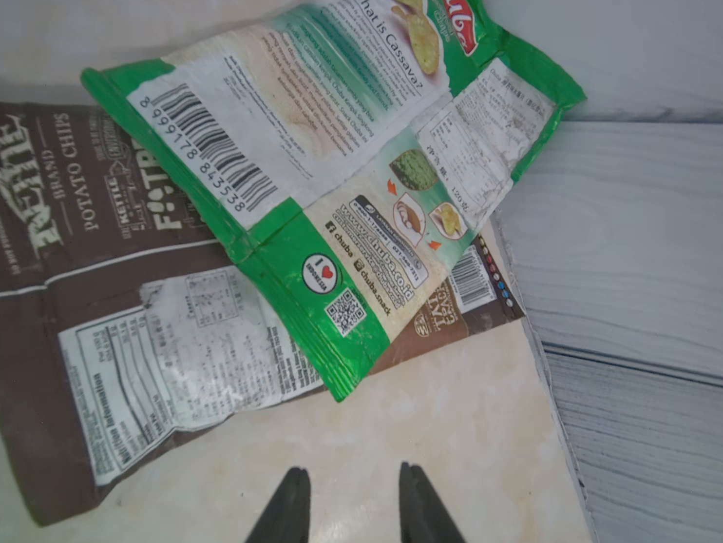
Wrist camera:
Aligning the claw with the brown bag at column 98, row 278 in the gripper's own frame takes 11.5 cm to the left and 2.6 cm up.
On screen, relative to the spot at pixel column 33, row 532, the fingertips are higher.
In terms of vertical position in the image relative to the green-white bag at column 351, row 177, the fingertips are further down.
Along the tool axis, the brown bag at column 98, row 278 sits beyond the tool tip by 6.7 cm.
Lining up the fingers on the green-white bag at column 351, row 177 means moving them 0.5 cm to the left and 5.4 cm up.
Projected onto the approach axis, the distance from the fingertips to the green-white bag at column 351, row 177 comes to 14.2 cm.
